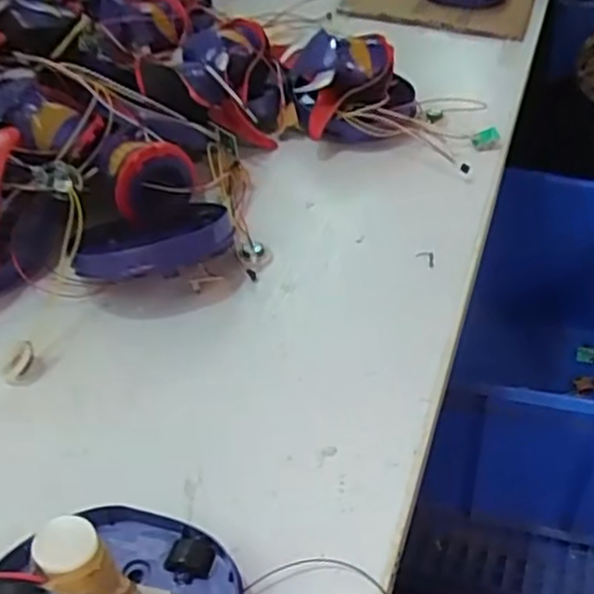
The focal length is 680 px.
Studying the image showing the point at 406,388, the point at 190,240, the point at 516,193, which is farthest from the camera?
the point at 516,193

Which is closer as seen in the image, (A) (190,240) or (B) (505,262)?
(A) (190,240)

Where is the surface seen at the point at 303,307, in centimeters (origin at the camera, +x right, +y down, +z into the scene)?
(0.6, 1.0, 49.3)

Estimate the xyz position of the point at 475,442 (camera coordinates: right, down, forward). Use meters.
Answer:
(0.177, 0.145, 0.652)

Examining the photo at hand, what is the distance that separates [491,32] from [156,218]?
0.54 m

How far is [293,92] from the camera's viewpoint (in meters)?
0.66

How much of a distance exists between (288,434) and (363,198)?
255 millimetres

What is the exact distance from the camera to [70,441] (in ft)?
1.35

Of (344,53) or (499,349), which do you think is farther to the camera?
(499,349)

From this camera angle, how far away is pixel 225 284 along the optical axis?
508mm

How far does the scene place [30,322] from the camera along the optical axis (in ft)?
1.61

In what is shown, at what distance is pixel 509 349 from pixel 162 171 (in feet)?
1.83

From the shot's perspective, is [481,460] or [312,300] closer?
[312,300]

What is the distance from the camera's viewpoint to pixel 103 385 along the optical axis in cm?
44.5

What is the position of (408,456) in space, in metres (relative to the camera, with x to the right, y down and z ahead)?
(0.064, 0.092, 0.383)

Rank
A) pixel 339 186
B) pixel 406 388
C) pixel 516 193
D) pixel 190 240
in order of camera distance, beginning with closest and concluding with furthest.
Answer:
1. pixel 406 388
2. pixel 190 240
3. pixel 339 186
4. pixel 516 193

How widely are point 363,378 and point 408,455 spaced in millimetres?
67

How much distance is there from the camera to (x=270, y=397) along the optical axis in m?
0.43

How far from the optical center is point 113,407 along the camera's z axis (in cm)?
43.1

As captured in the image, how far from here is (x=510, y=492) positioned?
2.259 ft

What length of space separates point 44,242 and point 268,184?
6.88 inches

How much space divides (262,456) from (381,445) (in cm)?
6.8

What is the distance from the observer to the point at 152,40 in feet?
2.28
